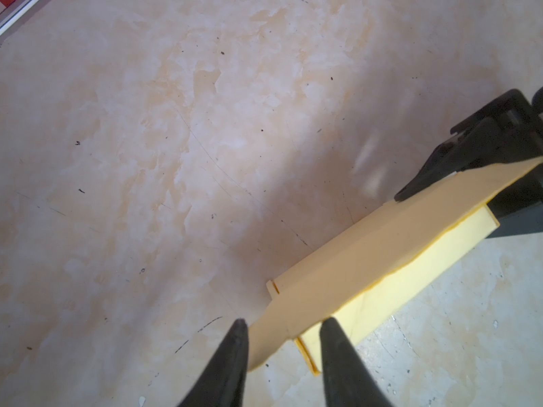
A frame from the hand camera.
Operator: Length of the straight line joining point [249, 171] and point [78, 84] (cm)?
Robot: 20.3 cm
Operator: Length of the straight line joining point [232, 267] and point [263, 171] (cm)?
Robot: 9.8 cm
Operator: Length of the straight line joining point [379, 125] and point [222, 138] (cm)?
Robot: 18.5 cm
